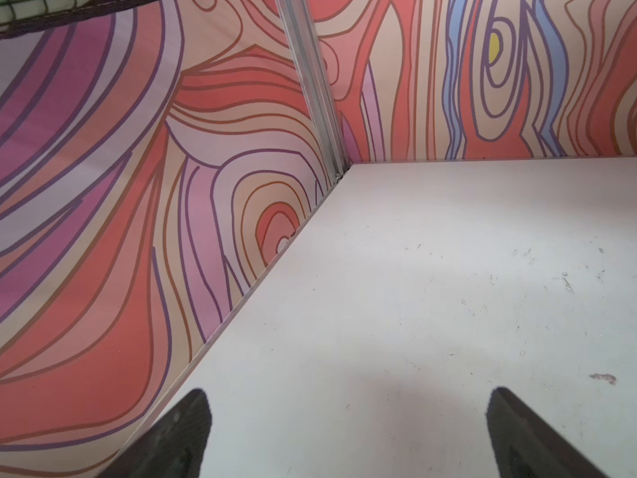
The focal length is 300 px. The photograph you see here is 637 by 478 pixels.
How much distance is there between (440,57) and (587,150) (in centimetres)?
23.3

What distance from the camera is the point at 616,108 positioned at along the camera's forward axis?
1.106 feet

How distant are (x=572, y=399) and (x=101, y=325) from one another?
0.39 m

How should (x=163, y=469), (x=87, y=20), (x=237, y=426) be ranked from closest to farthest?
(x=163, y=469)
(x=237, y=426)
(x=87, y=20)

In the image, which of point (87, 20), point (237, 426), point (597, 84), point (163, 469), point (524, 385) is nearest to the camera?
point (163, 469)

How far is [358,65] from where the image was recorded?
0.47 metres

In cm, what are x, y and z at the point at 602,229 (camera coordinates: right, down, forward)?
(27.6, -0.9, 26.6)

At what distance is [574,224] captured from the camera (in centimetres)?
28.2

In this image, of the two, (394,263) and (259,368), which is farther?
(394,263)

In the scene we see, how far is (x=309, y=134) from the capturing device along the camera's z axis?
532 millimetres

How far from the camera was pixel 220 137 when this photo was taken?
39.1 centimetres

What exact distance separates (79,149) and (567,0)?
0.52 m

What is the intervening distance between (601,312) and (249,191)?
40.1cm

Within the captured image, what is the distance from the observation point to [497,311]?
0.24 m

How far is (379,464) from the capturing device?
197mm

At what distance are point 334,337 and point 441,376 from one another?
0.10 meters

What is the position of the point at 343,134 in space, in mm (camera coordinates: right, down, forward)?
(50, -181, 558)

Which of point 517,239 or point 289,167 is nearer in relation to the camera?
point 517,239

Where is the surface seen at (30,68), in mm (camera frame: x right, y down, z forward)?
(-217, -121, 253)

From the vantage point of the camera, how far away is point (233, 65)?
1.297 feet

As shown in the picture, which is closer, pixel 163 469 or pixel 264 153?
pixel 163 469

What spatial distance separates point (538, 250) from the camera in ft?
0.90

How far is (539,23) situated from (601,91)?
0.359 feet
